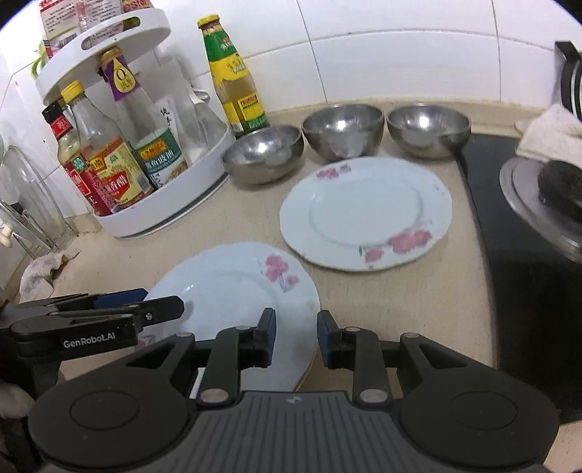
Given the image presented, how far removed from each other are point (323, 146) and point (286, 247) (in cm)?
14.6

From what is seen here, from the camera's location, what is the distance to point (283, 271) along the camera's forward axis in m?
0.188

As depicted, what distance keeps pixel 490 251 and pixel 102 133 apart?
1.487ft

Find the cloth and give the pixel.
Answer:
[549, 135]

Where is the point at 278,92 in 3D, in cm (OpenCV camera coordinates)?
(-2.8, -29.9, 44.5)

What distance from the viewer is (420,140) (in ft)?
0.893

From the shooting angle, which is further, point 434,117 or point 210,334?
point 434,117

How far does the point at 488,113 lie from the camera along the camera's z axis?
0.330 metres

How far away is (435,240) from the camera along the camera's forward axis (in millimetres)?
202

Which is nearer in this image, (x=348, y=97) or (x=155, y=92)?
(x=155, y=92)

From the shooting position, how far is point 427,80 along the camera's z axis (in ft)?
1.134

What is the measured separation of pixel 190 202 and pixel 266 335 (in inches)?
12.45

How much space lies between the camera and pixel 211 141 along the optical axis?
1.360 ft

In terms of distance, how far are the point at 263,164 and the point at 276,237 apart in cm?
9.8

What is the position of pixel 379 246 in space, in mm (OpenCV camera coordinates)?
(72, -5, 220)

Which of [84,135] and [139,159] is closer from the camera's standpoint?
[84,135]

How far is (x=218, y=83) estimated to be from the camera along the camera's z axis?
373mm

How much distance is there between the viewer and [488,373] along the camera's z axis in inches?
2.19
